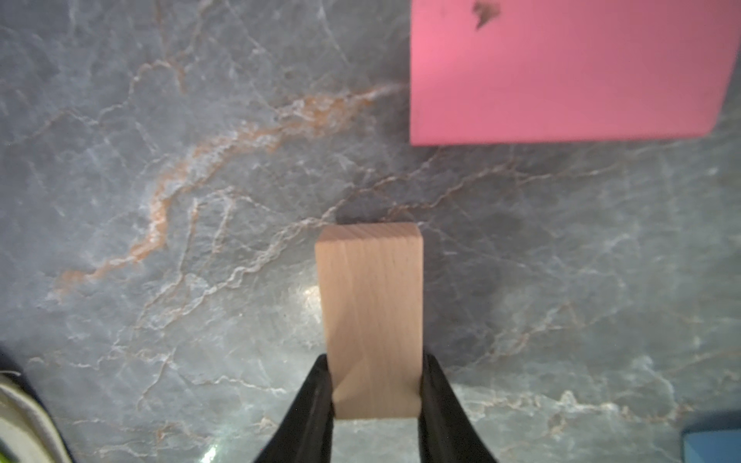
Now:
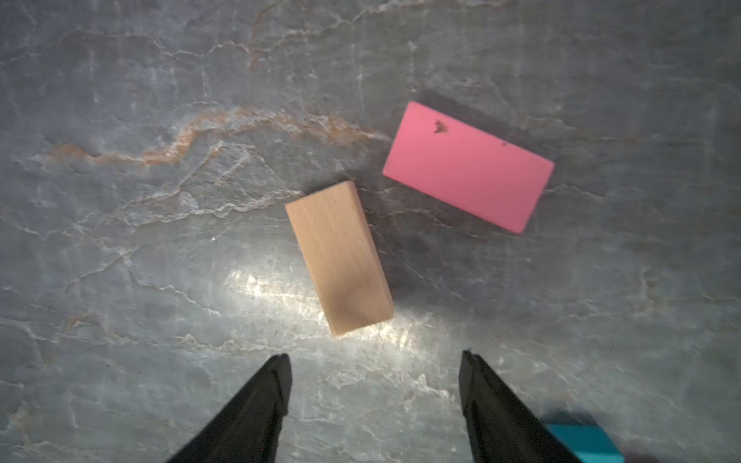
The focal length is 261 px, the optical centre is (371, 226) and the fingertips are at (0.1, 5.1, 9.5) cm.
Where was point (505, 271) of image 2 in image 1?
[669, 206]
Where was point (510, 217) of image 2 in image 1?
[682, 115]
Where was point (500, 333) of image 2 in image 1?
[685, 303]
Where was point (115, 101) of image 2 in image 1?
[77, 205]
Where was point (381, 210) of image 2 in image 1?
[427, 196]
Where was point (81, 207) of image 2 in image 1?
[108, 328]
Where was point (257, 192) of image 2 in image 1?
[261, 242]
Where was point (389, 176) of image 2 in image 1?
[423, 142]
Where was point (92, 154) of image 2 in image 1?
[89, 272]
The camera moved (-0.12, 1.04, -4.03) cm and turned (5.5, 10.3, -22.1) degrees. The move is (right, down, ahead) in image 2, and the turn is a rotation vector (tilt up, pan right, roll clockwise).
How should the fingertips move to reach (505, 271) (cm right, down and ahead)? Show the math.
Match in image 1: (669, 206)
Lens distortion: small
With the camera's turn undone = (669, 206) rotated by (-5.5, -10.3, 22.1) degrees = (567, 321)
Shift in x = 567 - 505 = 62 px
Pixels from centre = 567 - 371 = 196 px
Depth = (focal length * move right - pixels from centre * move ahead) / shift = (261 * (-0.12) - 196 * (-4.03)) / 62 = (-31.32 - (-789.88)) / 62 = 758.56 / 62 = 12.2 cm
Right of the camera = (x - centre x) * depth / focal length = (505 - 371) * 12.2 / 261 = 6.3 cm
Down from the camera = (y - centre y) * depth / focal length = (271 - 226) * 12.2 / 261 = 2.1 cm
Offset = (right, down, depth) - fingertips = (6.3, 2.1, 12.2) - (0.1, 5.1, 9.5) = (6.2, -3.0, 2.7) cm
Between the fingers? no
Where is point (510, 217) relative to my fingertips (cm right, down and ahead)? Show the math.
Match in image 1: (682, 115)
Lens distortion: small
With the camera's turn undone = (682, 115) rotated by (-5.5, -10.3, 22.1) degrees = (595, 252)
Shift in x = 595 - 510 = 85 px
Pixels from centre = 595 - 371 = 224 px
Depth = (focal length * move right - pixels from centre * move ahead) / shift = (261 * (-0.12) - 224 * (-4.03)) / 85 = (-31.32 - (-902.72)) / 85 = 871.4 / 85 = 10.3 cm
Right of the camera = (x - centre x) * depth / focal length = (510 - 371) * 10.3 / 261 = 5.5 cm
Down from the camera = (y - centre y) * depth / focal length = (217 - 226) * 10.3 / 261 = -0.4 cm
Offset = (right, down, depth) - fingertips = (5.5, -0.4, 10.3) - (0.1, 5.1, 9.5) = (5.4, -5.5, 0.8) cm
Between the fingers? no
